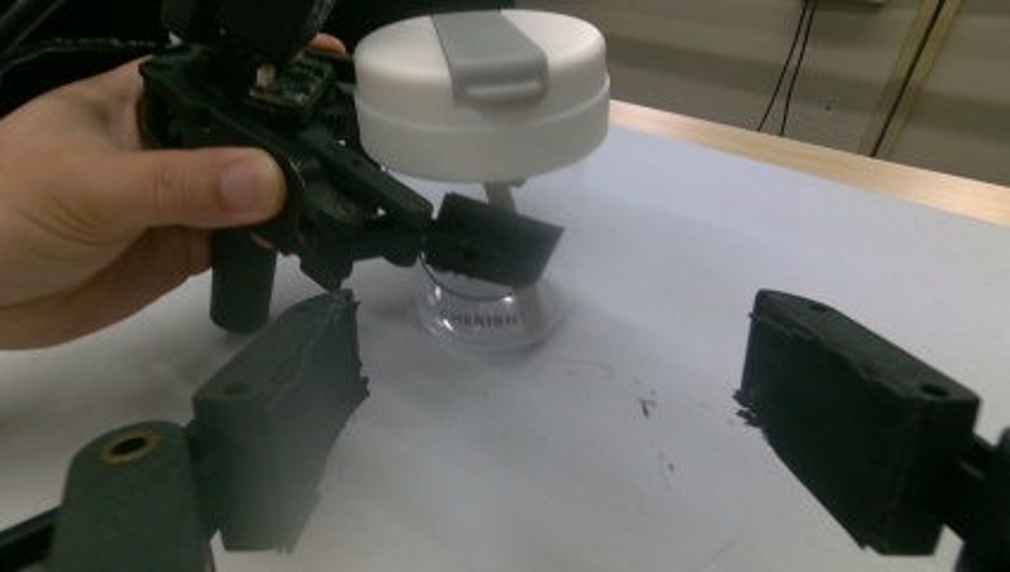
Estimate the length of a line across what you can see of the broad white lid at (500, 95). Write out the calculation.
Physical size ≈ 7.5 cm
Edge pixels: (356, 95), (608, 95)
Apparent size = 608 - 356 = 252 px
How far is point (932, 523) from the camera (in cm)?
6.8
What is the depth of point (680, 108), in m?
1.446
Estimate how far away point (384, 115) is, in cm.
14.7
